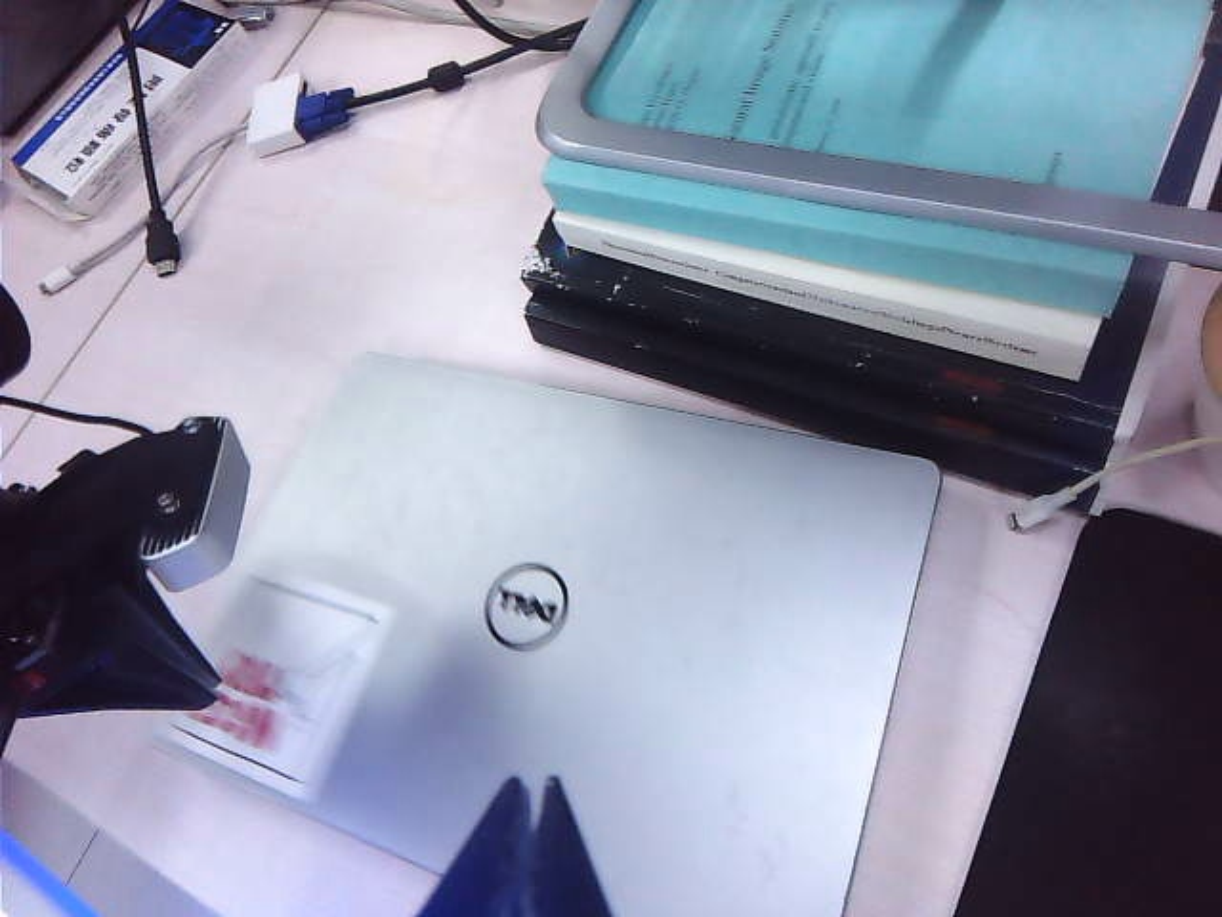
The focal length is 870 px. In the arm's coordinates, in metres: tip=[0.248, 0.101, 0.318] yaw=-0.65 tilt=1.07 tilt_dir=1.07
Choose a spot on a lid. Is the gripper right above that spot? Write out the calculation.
Lid: pixel (652, 652)
Going straight down, the gripper lands at: (794, 901)
Gap right in the image ≈ -0.054 m
Gap up in the image ≈ 0.096 m
Image right, in the arm's axes = (cos(yaw), sin(yaw)) = (cos(-0.65), sin(-0.65)) = (0.796, -0.605)
Image up, in the arm's axes = (-sin(yaw), cos(yaw)) = (0.605, 0.796)
Move = gap right × image right + gap up × image up = -0.054 × (0.796, -0.605) + 0.096 × (0.605, 0.796) = (0.015, 0.109) m
Goal = tip + move = (0.248, 0.101) + (0.015, 0.109) = (0.263, 0.210) m
Distance to move = √(0.015² + 0.109²) = 0.110 m
Lined up (within 0.02 m)? 0.110 ≥ 0.02, so no
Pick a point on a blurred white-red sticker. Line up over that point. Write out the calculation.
Blurred white-red sticker: pixel (270, 682)
Going straight down, the gripper lands at: (794, 901)
Gap right in the image ≈ -0.247 m
Gap up in the image ≈ 0.091 m
Image right, in the arm's axes = (cos(yaw), sin(yaw)) = (cos(-0.65), sin(-0.65)) = (0.796, -0.605)
Image up, in the arm's axes = (-sin(yaw), cos(yaw)) = (0.605, 0.796)
Move = gap right × image right + gap up × image up = -0.247 × (0.796, -0.605) + 0.091 × (0.605, 0.796) = (-0.142, 0.222) m
Goal = tip + move = (0.248, 0.101) + (-0.142, 0.222) = (0.106, 0.323) m
Distance to move = √((-0.142)² + 0.222²) = 0.264 m
Lined up before moving (within 0.02 m)? 0.264 ≥ 0.02, so no
